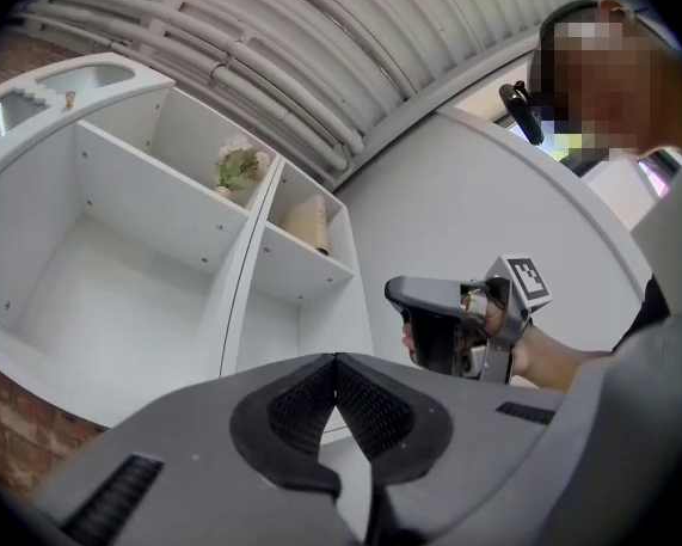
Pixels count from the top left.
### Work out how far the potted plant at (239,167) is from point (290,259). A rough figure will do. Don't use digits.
twenty-seven centimetres

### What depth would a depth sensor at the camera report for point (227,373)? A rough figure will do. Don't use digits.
sixteen centimetres

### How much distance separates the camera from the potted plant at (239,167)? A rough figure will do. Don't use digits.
thirty-six centimetres

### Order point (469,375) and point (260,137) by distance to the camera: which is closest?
point (469,375)

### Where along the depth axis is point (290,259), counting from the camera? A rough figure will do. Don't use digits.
thirty-nine centimetres

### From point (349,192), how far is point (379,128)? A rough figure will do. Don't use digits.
fifty-eight centimetres

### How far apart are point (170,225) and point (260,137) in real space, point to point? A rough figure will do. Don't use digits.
one hundred four centimetres

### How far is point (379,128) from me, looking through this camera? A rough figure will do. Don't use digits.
one hundred fifteen centimetres

